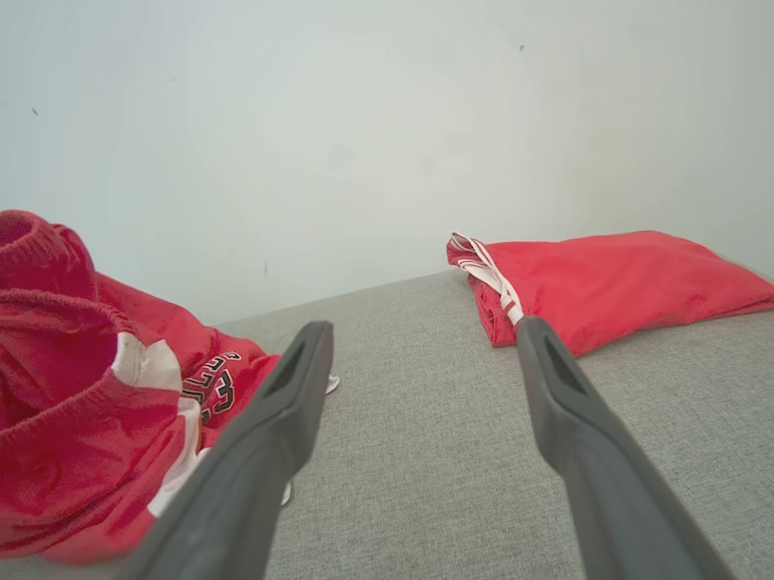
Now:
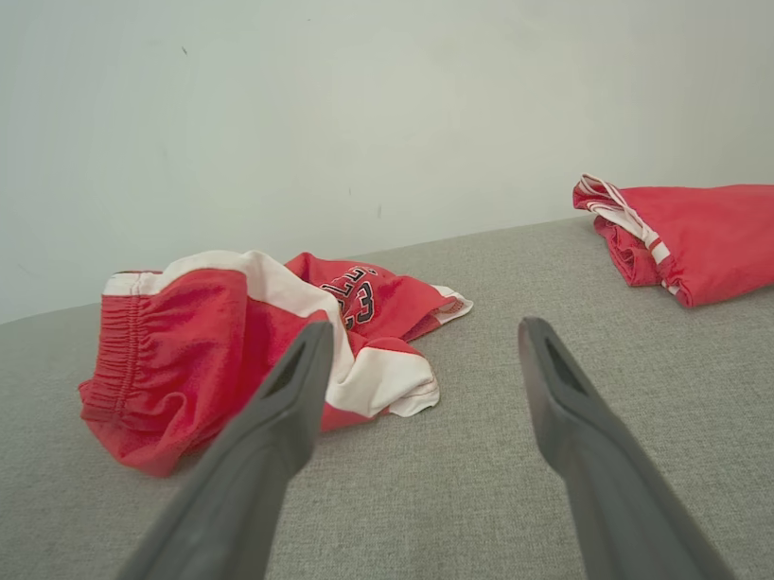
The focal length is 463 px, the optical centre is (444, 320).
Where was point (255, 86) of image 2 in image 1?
[117, 148]
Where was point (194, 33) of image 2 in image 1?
[43, 96]
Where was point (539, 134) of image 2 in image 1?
[419, 187]
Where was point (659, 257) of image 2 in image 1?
[515, 317]
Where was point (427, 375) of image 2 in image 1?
hidden
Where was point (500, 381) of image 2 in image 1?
[358, 467]
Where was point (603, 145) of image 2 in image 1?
[481, 194]
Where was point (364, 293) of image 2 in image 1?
[223, 382]
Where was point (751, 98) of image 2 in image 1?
[610, 147]
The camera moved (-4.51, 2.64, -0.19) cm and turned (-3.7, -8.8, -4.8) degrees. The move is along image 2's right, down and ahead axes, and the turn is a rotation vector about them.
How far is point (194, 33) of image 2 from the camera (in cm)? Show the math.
Match in image 1: (43, 96)
Lens distortion: too large to triangulate
Estimated depth ≈ 54.7 cm
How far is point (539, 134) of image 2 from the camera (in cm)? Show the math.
Match in image 1: (419, 187)
Lens distortion: small
Corrected for the turn = (419, 187) rotated by (3.7, 8.8, 4.8) degrees = (503, 154)
Shift in x = 503 − 539 = -36 px
Pixels from centre = 503 − 444 = 59 px
Depth = (focal length × move right − pixels from centre × move ahead) / shift = (463 × (-4.51) − 59 × (-0.19)) / (-36) = (-2088.13 − (-11.21)) / (-36) = -2076.92 / (-36) = 57.7 cm
